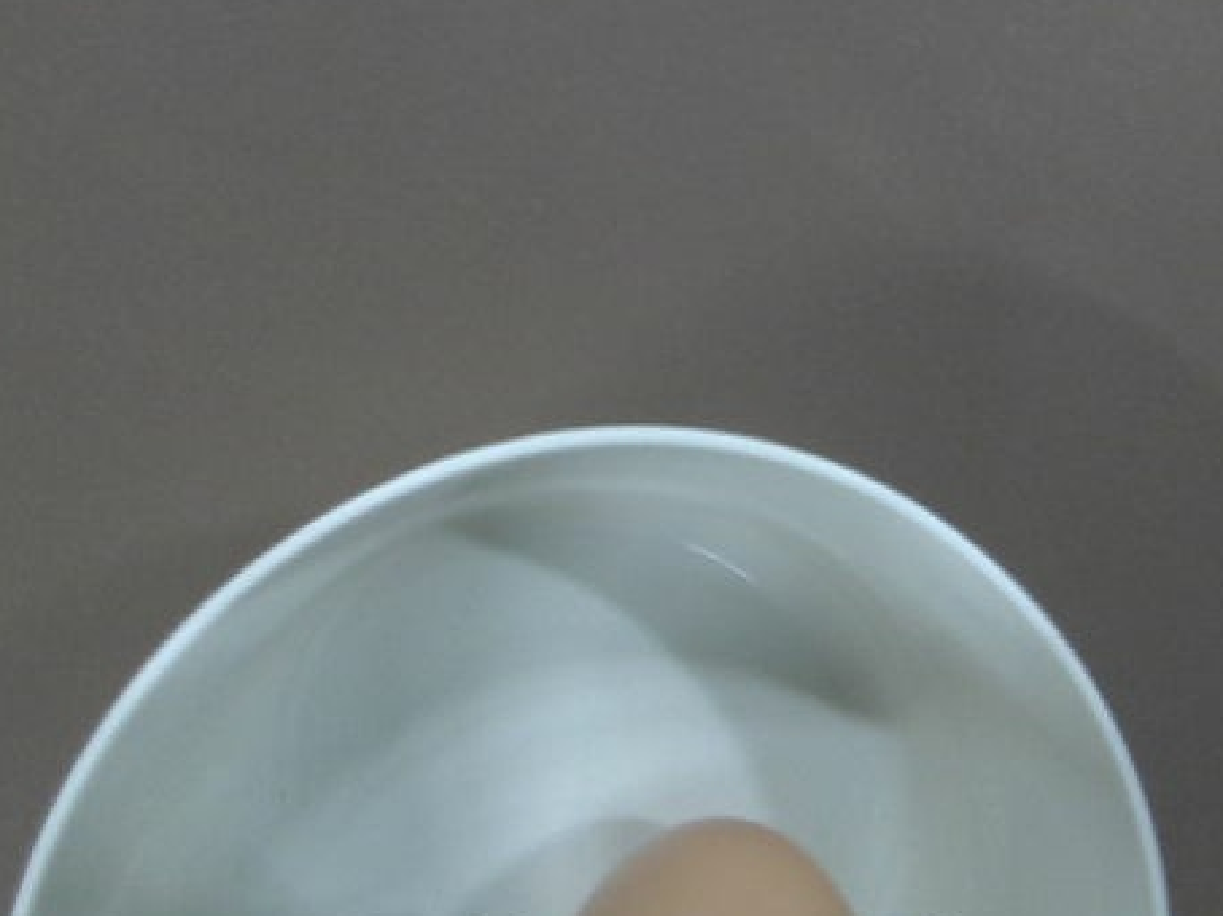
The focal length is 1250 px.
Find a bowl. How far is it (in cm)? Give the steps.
Position in the image: (558, 645)
Endpoints: (125, 689), (1095, 689)
Apparent size = 1095 - 125 = 970 px
True size ≈ 11.6 cm
Distance from the camera = focal length × true size / apparent size = 1250 × 11.6 / 970 = 14.9 cm
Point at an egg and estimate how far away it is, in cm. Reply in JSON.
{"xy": [720, 885], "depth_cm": 15.1}
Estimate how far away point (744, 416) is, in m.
0.173
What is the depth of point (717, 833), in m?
0.160
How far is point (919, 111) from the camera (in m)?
0.178
